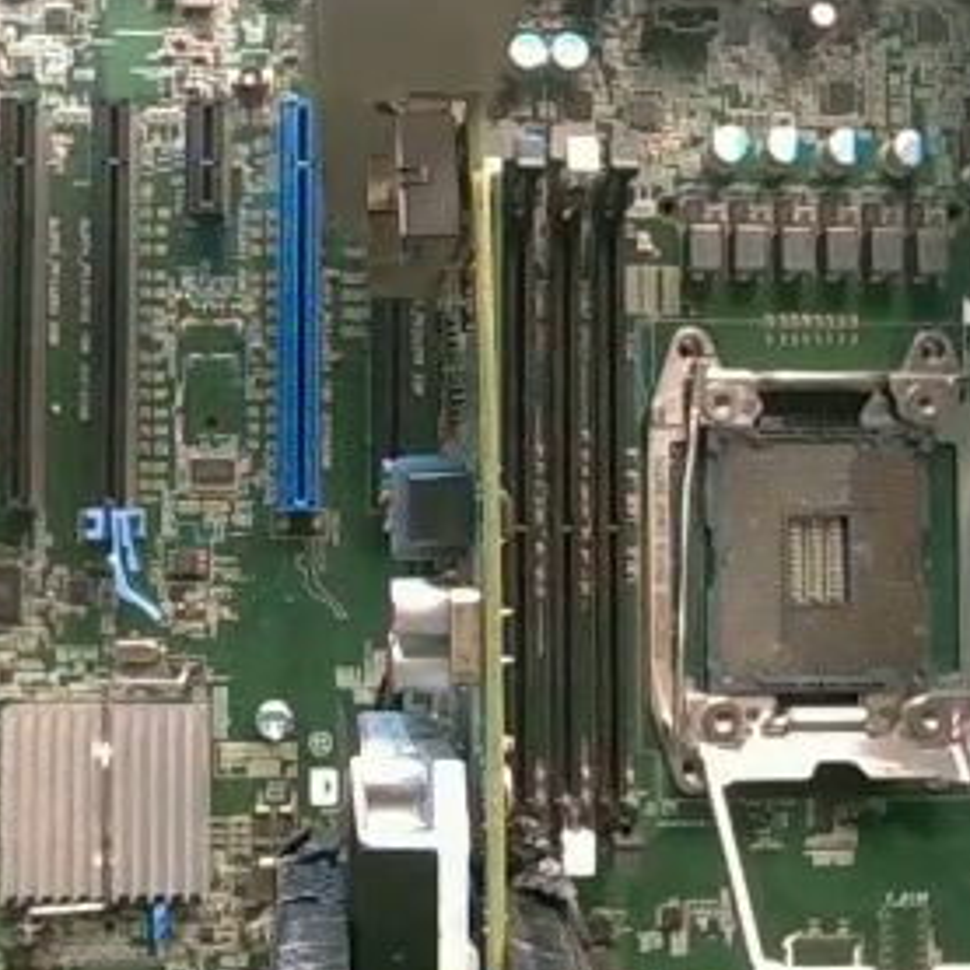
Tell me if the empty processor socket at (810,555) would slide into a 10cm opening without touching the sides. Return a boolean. True
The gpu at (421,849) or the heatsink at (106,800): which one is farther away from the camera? The heatsink
